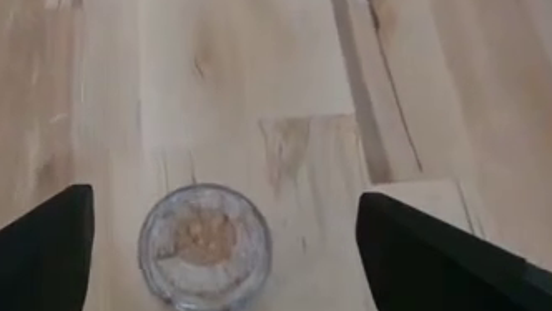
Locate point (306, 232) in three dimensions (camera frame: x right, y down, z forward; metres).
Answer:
(0.011, 0.029, 0.215)

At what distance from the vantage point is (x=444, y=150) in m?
0.234

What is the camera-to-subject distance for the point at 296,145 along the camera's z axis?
227 millimetres

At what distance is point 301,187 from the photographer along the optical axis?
0.726ft

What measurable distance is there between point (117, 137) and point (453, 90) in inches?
5.67

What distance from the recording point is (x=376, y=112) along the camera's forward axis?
23.7 centimetres

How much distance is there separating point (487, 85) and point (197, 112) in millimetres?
125

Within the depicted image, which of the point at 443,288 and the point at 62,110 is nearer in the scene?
the point at 443,288

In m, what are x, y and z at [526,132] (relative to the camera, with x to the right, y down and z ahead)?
(0.100, -0.010, 0.241)

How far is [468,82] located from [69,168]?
0.173m

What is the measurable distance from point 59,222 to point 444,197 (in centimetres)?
17.5

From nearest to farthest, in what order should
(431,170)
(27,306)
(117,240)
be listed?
(27,306) → (117,240) → (431,170)

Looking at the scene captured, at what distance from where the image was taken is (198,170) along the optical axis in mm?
219

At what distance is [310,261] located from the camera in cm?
21.1

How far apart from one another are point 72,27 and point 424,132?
161 mm

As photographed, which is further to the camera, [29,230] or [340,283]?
[340,283]

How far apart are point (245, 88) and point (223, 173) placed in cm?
4.0

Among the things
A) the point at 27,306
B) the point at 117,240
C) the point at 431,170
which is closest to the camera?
the point at 27,306

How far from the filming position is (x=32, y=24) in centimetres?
23.4

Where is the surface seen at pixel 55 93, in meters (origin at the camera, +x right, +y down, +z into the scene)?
(-0.096, -0.027, 0.223)

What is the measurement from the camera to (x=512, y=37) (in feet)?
0.844

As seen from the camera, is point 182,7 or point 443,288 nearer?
point 443,288

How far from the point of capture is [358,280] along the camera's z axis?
21.1cm
